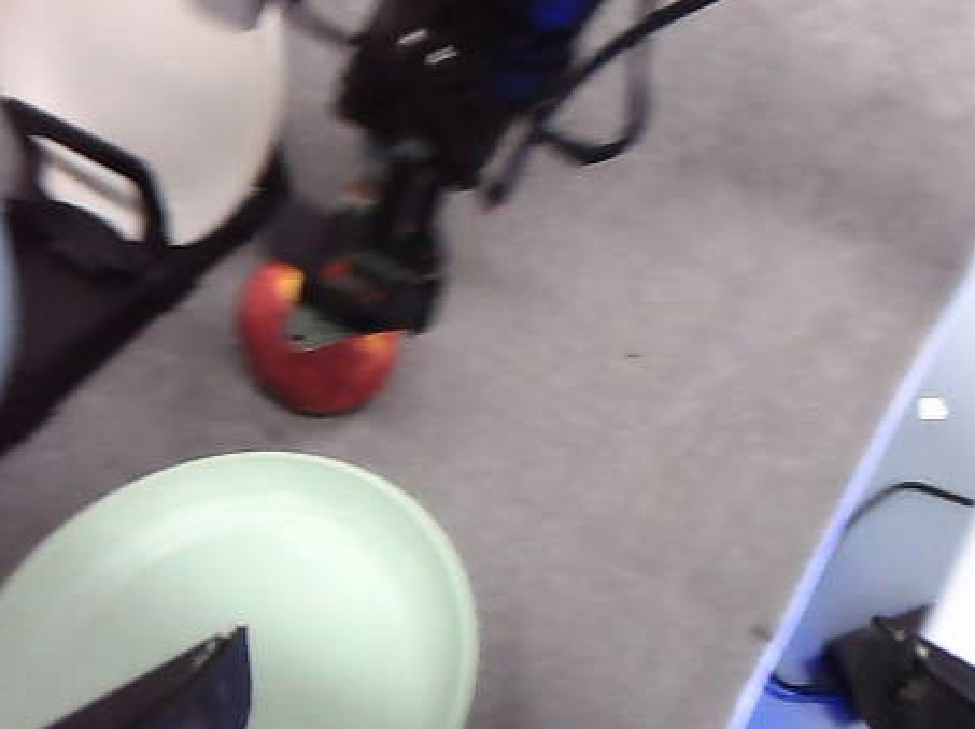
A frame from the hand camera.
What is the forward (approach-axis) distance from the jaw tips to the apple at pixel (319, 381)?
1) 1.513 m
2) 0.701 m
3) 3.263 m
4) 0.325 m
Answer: 4
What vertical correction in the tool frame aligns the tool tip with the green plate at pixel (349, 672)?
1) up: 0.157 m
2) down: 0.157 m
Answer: 2
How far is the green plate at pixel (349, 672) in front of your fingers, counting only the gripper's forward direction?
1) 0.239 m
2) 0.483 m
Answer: 1
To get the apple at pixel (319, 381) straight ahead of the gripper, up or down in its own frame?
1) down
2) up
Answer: 1
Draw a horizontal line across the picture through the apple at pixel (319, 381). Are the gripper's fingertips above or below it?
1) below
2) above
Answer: 1
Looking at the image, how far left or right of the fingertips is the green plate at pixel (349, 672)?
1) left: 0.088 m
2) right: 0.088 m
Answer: 1
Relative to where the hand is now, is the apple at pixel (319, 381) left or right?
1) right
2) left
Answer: 2
